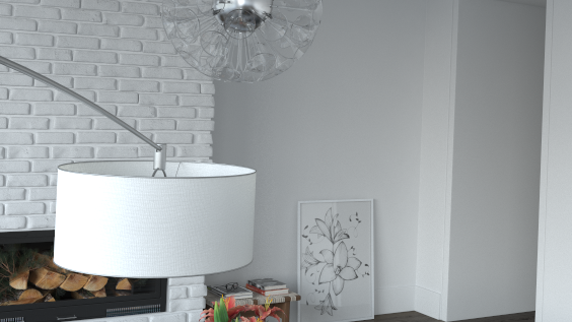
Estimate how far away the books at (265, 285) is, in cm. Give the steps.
Endpoints: (247, 285), (286, 285)
Physical size ≈ 25.9 cm
Size in the image = 286 − 247 = 39 px
Focal length ≈ 900 px
Distance = focal length × physical size ÷ size in the image = 900 × 25.9 ÷ 39 = 597.7 cm
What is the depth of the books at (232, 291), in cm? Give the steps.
Endpoints: (208, 286), (251, 300)
Physical size ≈ 29.3 cm
Size in the image = √((251 − 208)² + (300 − 286)²) = 45 px
Distance = focal length × physical size ÷ size in the image = 900 × 29.3 ÷ 45 = 586.0 cm
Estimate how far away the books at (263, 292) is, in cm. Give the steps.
Endpoints: (246, 288), (288, 290)
Physical size ≈ 28.0 cm
Size in the image = √((288 − 246)² + (290 − 288)²) = 42 px
Distance = focal length × physical size ÷ size in the image = 900 × 28.0 ÷ 42 = 600.0 cm
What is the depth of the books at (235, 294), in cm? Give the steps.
Endpoints: (207, 293), (253, 294)
Physical size ≈ 29.5 cm
Size in the image = √((253 − 207)² + (294 − 293)²) = 46 px
Distance = focal length × physical size ÷ size in the image = 900 × 29.5 ÷ 46 = 577.2 cm
